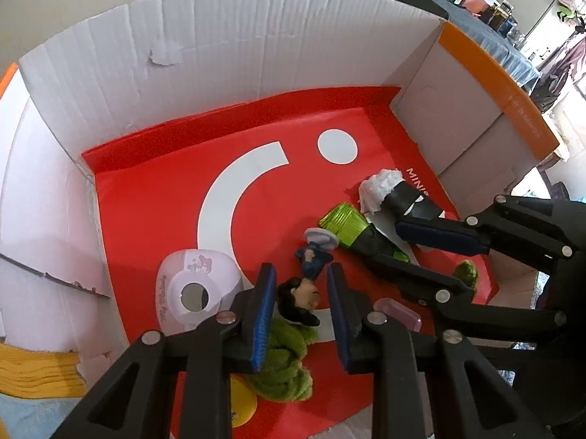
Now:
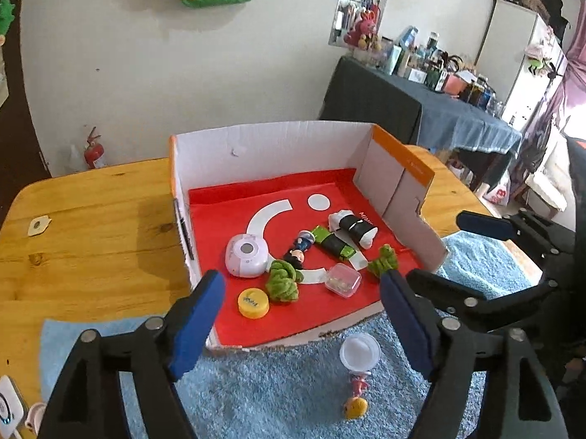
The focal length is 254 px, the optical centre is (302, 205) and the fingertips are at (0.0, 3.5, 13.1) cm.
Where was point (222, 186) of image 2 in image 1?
[148, 130]
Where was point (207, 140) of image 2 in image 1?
[89, 45]
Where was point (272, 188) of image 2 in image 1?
[249, 120]
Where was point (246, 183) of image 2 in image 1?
[197, 116]
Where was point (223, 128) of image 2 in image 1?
[118, 9]
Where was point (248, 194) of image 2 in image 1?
[203, 135]
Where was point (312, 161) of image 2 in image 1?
[327, 68]
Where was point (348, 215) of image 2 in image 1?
[399, 184]
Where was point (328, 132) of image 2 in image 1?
[363, 18]
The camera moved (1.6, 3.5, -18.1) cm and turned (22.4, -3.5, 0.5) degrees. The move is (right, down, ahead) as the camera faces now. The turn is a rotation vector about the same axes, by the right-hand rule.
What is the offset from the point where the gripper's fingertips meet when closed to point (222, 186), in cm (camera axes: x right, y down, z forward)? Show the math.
Match in image 1: (148, 130)
Lens distortion: too large to triangulate
Estimated depth ≈ 32.9 cm
Right of the camera ≈ -10.7 cm
Down from the camera ≈ -2.7 cm
From the fingertips = (right, down, depth) − fingertips = (-10.7, -2.7, 32.9) − (0.0, 3.5, 13.1) = (-10.7, -6.2, 19.8) cm
Would the fingertips close on that exact spot? no
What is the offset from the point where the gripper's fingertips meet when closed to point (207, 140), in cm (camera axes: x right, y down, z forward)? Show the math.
Match in image 1: (89, 45)
Lens distortion: too large to triangulate
Estimated depth ≈ 27.9 cm
Right of the camera ≈ -11.1 cm
Down from the camera ≈ -7.8 cm
From the fingertips = (right, down, depth) − fingertips = (-11.1, -7.8, 27.9) − (0.0, 3.5, 13.1) = (-11.1, -11.3, 14.8) cm
Would the fingertips close on that exact spot? no
